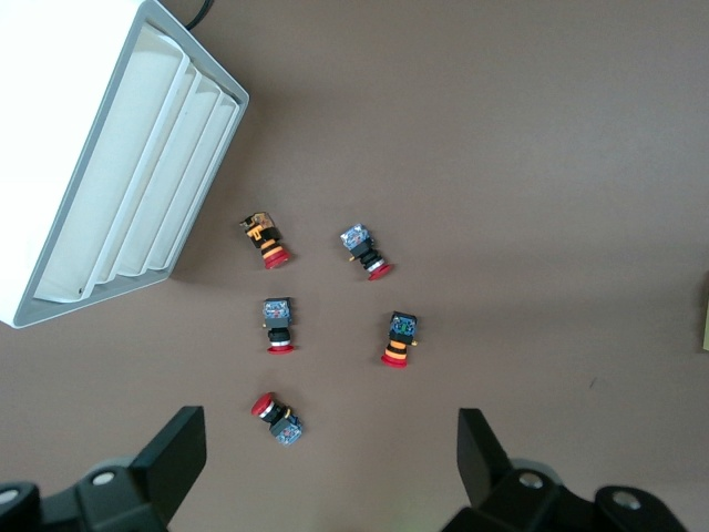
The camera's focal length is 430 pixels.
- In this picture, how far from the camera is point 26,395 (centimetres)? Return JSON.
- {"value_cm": 65.7}
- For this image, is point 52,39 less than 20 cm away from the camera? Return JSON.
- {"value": false}
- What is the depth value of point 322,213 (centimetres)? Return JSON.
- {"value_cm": 61.5}
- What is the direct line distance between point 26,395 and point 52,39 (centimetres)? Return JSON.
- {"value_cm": 57.7}
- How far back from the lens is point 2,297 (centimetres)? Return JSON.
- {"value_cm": 33.6}
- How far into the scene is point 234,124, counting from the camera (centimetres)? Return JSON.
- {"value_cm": 59.2}
